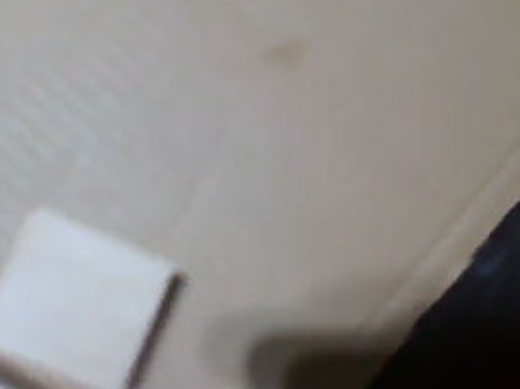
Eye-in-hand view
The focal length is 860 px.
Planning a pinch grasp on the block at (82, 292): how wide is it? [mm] About 52 millimetres.
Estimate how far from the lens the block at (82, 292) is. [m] It's 0.281 metres away.
